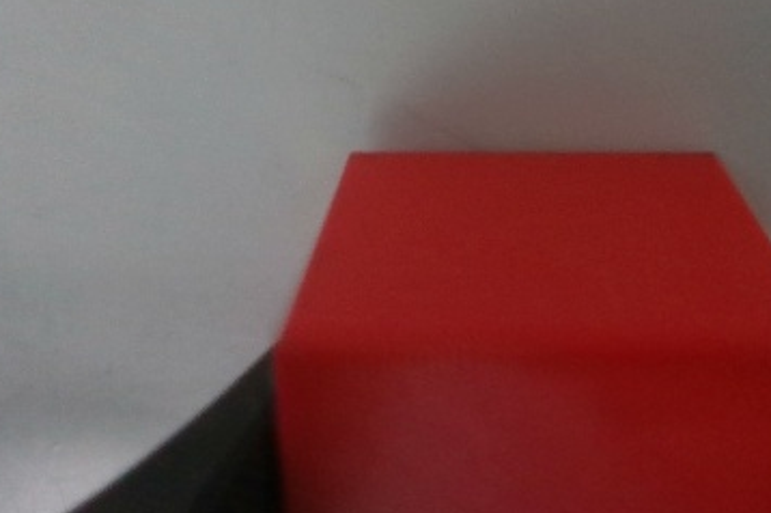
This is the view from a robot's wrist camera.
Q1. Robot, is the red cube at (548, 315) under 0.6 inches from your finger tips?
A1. no

